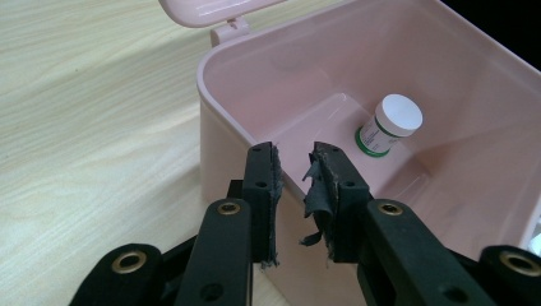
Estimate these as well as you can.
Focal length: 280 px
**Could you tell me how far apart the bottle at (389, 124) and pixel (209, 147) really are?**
16.6 cm.

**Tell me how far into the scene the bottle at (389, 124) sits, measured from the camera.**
24.3 cm.

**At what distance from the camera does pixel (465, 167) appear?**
25.7 cm.

